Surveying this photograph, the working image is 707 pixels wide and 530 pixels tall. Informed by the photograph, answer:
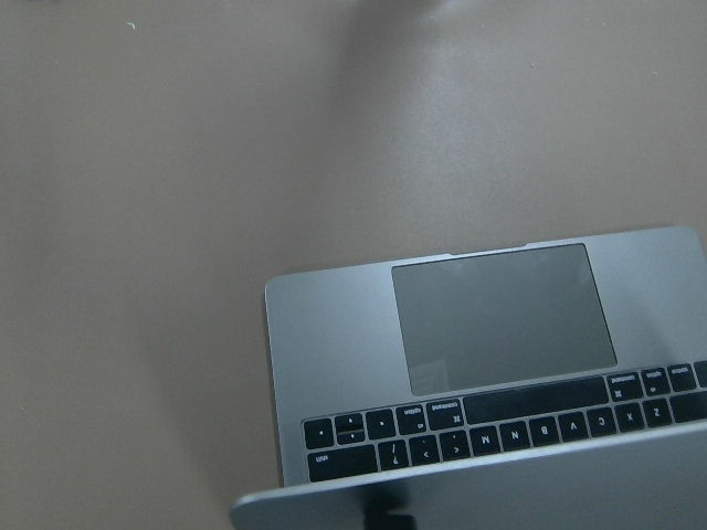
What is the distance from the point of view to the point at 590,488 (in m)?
0.184

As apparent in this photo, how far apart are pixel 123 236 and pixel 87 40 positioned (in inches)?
6.43

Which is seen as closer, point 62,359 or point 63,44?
point 62,359

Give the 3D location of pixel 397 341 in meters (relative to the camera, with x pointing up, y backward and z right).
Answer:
(-0.048, -0.331, 0.028)

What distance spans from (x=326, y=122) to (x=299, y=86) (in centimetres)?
3.6

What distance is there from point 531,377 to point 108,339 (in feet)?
0.893

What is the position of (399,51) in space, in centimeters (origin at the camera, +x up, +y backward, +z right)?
(16.9, -40.0, 3.5)

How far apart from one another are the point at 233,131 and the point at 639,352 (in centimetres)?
31.8

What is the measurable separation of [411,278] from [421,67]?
0.171 m

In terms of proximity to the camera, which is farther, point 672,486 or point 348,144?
point 348,144

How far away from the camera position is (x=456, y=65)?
399mm

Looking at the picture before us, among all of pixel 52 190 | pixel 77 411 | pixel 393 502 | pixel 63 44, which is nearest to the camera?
pixel 393 502

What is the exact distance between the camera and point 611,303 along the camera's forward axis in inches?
13.61

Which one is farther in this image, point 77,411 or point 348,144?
point 348,144

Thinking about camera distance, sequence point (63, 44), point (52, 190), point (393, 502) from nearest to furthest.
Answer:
point (393, 502) → point (52, 190) → point (63, 44)

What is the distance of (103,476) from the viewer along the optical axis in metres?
0.308

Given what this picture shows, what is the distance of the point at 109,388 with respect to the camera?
32.2 cm

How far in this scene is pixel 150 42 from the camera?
15.38 inches

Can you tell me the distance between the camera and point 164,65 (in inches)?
15.18

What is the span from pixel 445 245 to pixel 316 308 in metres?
0.101

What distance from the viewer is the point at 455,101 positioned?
1.282ft

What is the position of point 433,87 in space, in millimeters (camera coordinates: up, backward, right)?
(138, -393, 61)

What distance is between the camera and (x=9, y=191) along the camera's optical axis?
35.3cm
